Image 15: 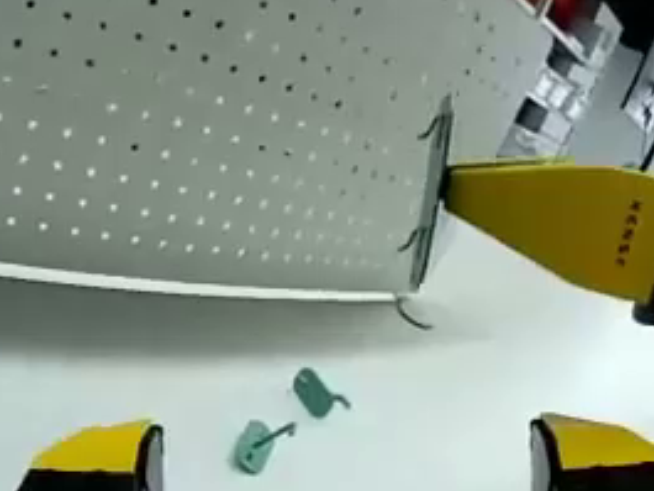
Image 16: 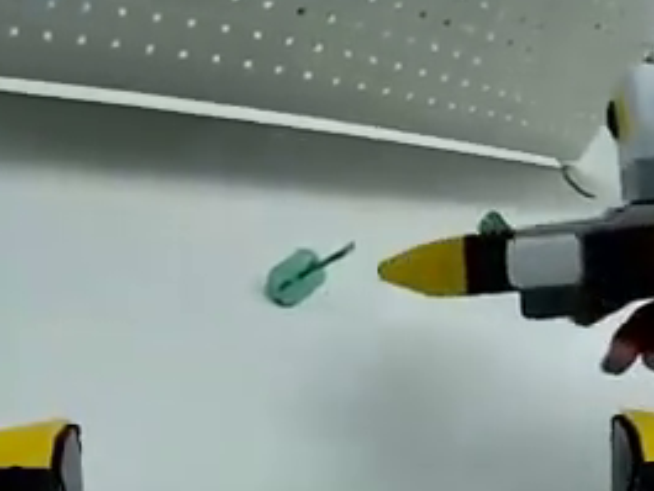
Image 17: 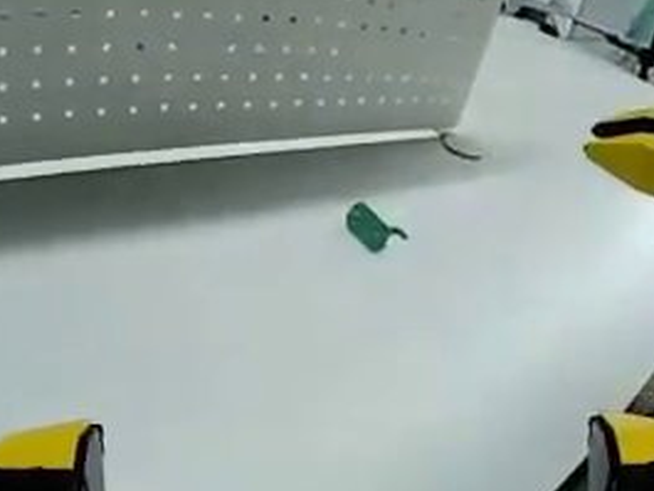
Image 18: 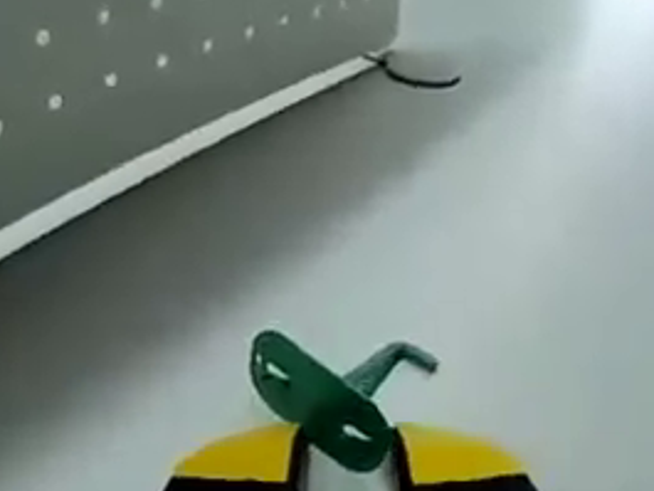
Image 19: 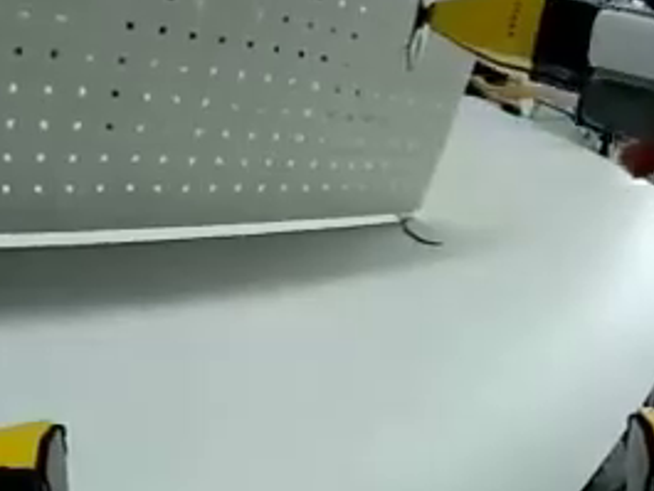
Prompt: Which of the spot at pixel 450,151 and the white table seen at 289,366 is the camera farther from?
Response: the spot at pixel 450,151

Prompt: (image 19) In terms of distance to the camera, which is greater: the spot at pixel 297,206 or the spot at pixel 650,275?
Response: the spot at pixel 650,275

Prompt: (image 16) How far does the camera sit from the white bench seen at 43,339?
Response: 225 mm

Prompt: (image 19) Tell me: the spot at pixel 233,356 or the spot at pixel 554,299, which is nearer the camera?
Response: the spot at pixel 233,356

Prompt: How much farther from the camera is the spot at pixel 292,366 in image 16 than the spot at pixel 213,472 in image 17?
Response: 45 mm

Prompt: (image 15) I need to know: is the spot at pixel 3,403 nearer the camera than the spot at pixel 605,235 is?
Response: no

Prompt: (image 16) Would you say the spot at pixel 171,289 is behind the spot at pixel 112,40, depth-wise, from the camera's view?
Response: no

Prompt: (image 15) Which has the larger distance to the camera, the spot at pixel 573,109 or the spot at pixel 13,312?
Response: the spot at pixel 573,109

